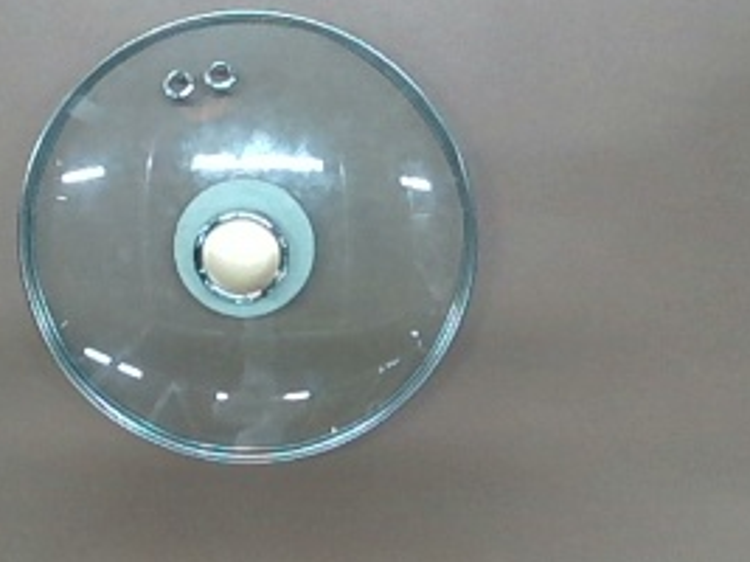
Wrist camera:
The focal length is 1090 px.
After a left-right mirror of this image, would the lid at (248, 217) sit in the left or right half?
=> right
Imagine arms parked at each side of the frame. Which arm, right or left, would need to stretch more to reach the lid at (248, 217)?
=> right
